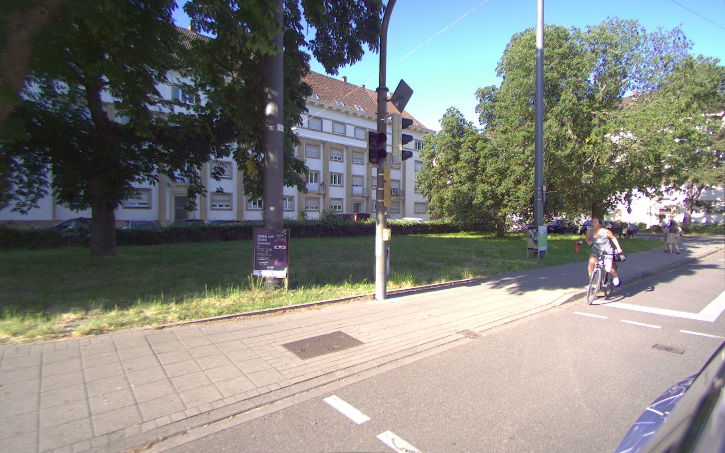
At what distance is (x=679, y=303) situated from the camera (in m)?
6.91

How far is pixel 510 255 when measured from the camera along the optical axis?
13496 millimetres

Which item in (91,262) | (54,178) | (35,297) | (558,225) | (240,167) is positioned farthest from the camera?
(558,225)

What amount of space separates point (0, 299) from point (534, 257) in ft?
45.6

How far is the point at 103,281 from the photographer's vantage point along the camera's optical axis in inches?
303

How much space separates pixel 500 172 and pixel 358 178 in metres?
26.2

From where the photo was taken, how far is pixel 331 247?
639 inches

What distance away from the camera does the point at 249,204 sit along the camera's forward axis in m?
39.9

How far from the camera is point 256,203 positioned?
132 feet

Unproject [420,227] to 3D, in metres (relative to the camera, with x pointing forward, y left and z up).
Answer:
(32.58, -5.47, -0.48)

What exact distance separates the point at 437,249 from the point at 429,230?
60.5 feet

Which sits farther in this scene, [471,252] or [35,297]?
[471,252]

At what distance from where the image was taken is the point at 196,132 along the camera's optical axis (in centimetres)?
1412

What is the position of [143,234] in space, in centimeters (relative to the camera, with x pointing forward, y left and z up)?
(1834, 1047, -56)

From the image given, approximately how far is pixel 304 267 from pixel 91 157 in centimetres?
788

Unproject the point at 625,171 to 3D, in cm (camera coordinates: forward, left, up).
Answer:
(1995, -1429, 262)

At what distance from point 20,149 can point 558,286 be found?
18131 millimetres

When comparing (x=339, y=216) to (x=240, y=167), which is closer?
(x=240, y=167)

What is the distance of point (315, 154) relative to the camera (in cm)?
4542

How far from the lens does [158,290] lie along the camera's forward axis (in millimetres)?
6659

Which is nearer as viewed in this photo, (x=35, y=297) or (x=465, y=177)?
(x=35, y=297)

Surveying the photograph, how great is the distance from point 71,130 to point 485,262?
13964 millimetres

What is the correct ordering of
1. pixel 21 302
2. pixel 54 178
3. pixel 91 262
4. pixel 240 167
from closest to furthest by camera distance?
pixel 21 302 < pixel 240 167 < pixel 91 262 < pixel 54 178
